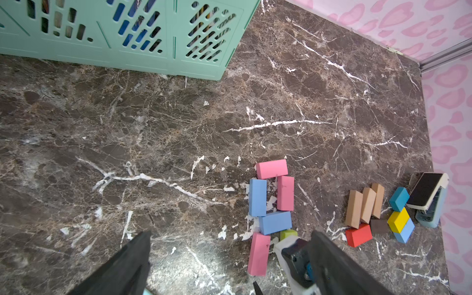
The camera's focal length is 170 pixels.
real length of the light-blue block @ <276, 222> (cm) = 6.3
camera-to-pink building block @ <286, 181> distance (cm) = 31.8
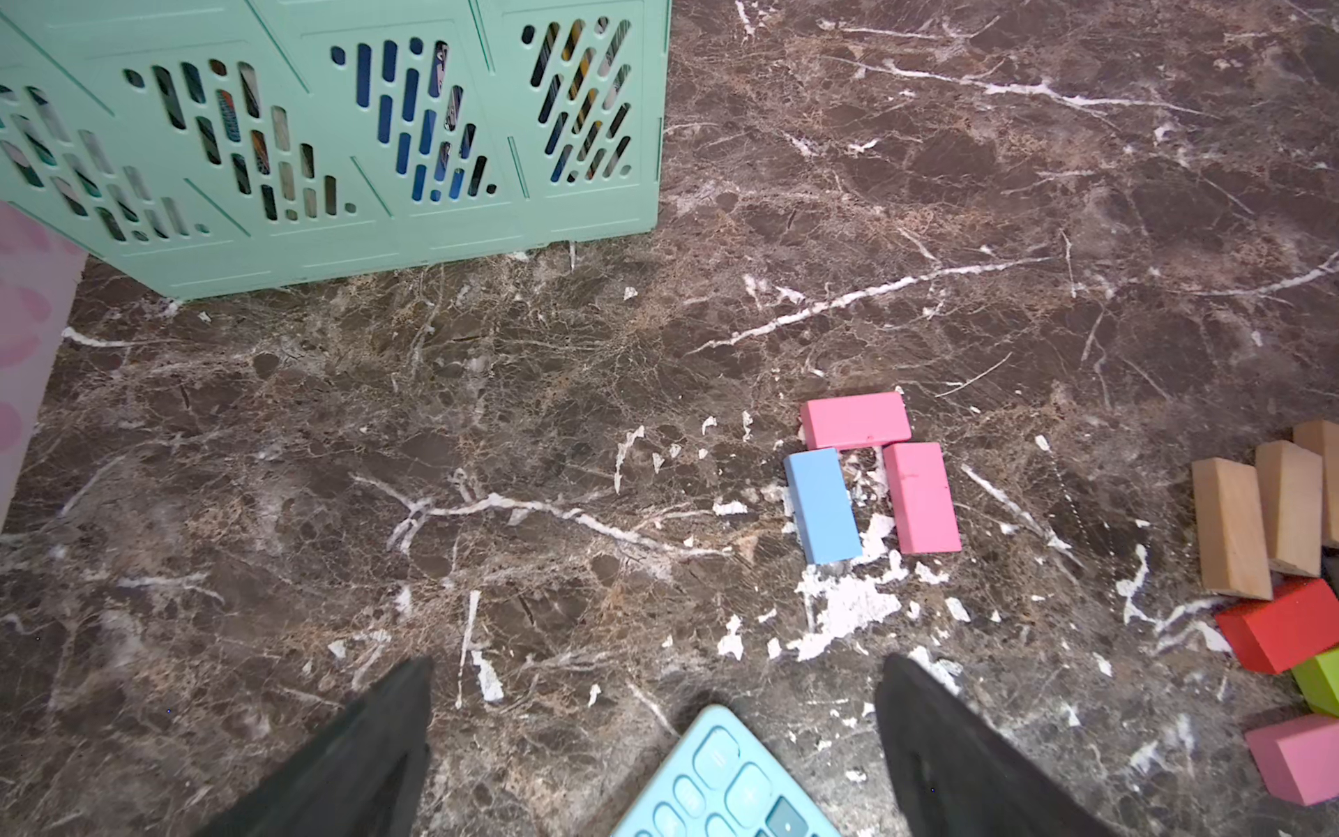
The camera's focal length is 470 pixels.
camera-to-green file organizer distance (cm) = 22.4
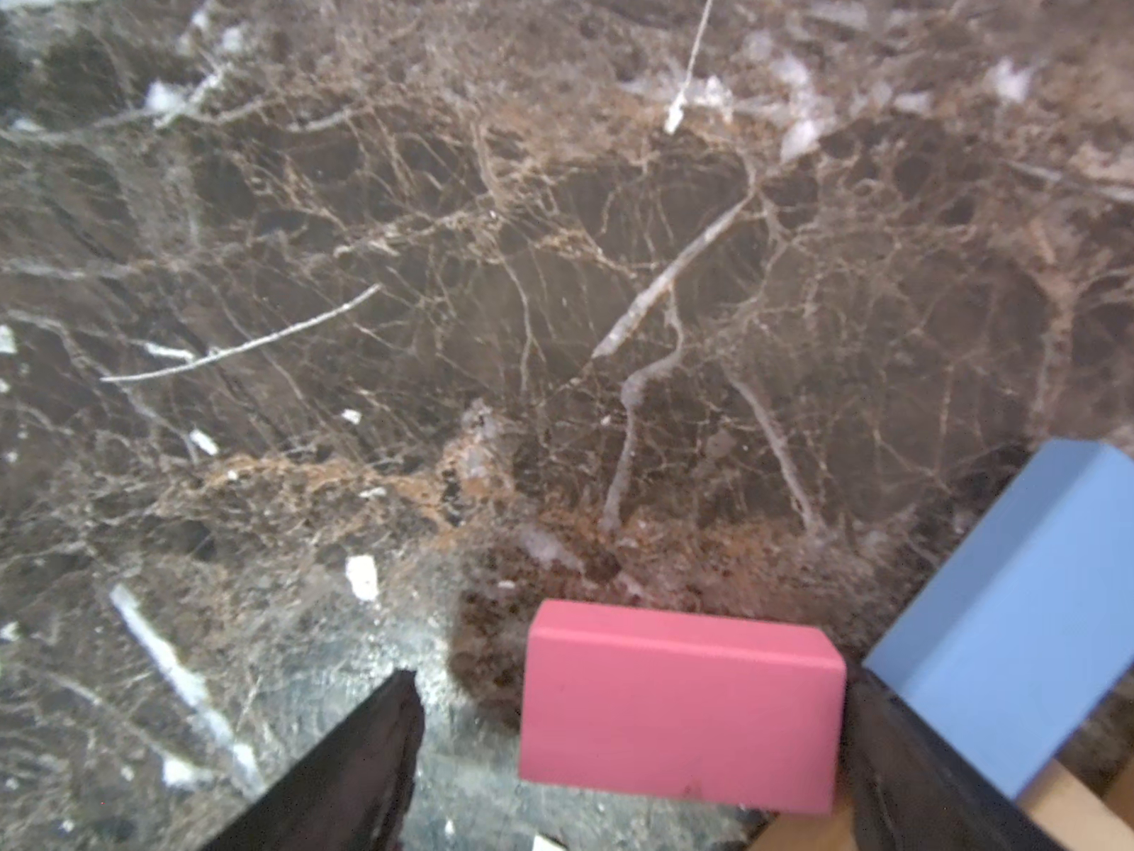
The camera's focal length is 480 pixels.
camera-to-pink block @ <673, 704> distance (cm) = 8.9
